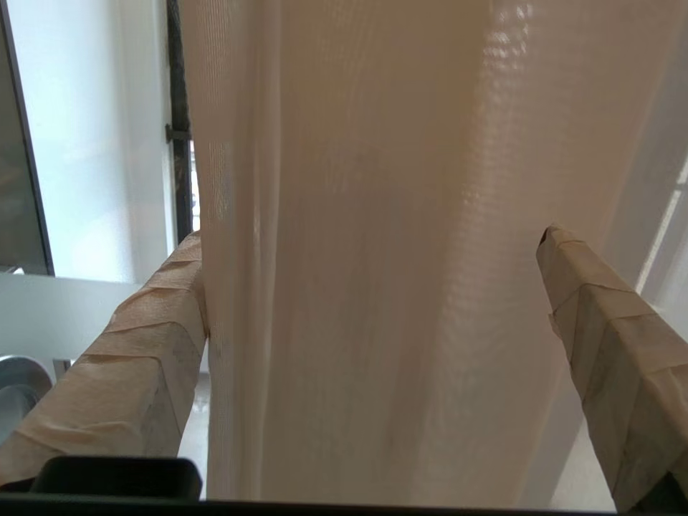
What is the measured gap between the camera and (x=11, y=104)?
1.07 metres

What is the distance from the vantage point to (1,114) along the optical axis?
41.48 inches

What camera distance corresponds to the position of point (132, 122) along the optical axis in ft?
5.05

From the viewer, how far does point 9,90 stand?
106.6 centimetres
